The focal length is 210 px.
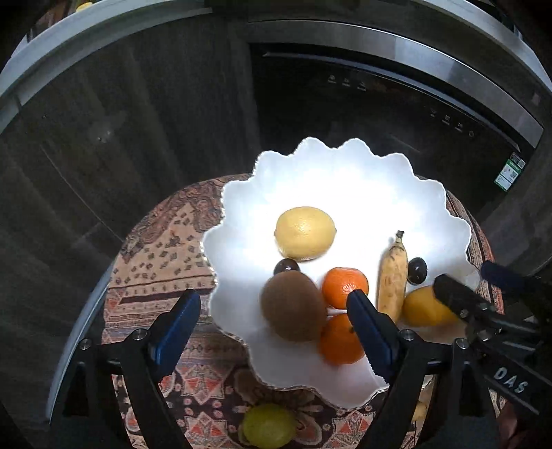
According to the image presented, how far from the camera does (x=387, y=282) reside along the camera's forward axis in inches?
7.31

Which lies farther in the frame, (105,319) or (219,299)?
(105,319)

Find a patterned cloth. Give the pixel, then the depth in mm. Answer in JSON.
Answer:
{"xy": [166, 249], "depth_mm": 255}

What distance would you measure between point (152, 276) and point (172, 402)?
6.16 inches

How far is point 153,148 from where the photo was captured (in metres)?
0.298

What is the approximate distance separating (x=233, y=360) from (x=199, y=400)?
0.061 m

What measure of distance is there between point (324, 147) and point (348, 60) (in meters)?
0.195

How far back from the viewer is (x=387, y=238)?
22.9 centimetres

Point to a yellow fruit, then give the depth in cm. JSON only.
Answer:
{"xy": [426, 307], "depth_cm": 14.7}

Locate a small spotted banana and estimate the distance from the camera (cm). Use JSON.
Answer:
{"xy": [393, 276], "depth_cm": 18.5}

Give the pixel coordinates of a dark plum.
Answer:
(286, 267)

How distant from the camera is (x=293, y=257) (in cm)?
20.7

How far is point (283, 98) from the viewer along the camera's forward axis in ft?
1.240

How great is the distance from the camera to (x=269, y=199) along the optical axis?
9.24 inches

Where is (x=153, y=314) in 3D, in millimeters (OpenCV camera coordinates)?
(-141, 93, 208)

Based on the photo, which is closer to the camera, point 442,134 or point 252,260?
point 252,260

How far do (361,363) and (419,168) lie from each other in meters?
0.380

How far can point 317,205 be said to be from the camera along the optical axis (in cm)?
25.5

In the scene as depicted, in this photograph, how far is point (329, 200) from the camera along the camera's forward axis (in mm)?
255

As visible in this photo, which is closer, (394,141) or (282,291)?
(282,291)

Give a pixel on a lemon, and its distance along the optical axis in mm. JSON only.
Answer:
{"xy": [305, 233], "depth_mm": 193}

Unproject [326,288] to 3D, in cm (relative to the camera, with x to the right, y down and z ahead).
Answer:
(4.6, 4.7, 17.7)

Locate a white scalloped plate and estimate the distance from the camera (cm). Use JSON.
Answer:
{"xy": [345, 180], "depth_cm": 25.1}
